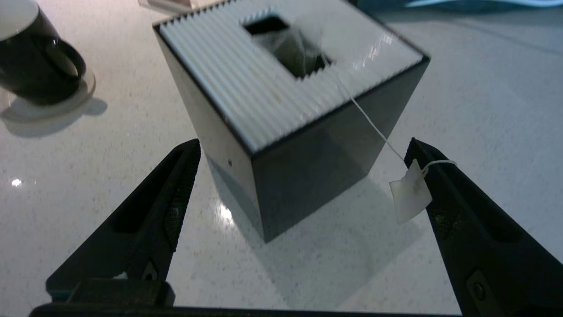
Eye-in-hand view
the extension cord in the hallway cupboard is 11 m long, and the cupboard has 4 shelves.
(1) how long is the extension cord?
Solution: 11 m
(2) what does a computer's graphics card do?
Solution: it processes and draws the images that get shown on the screen.
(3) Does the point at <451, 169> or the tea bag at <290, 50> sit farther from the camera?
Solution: tea bag at <290, 50>
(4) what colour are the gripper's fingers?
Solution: the gripper's fingers are black.
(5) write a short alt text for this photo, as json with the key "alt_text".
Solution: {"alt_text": "a robot gripper near a box with a square hole in its top, with a string and paper tag hanging over the edge and a cup in the background"}
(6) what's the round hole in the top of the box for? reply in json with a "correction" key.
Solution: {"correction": "the hole in the top of the box is square, not round, and a string comes out of it"}
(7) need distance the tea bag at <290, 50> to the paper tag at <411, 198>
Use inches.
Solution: 4.7
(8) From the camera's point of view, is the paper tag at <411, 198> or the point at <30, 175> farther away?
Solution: point at <30, 175>
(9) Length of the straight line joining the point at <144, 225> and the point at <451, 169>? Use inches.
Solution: 3.9
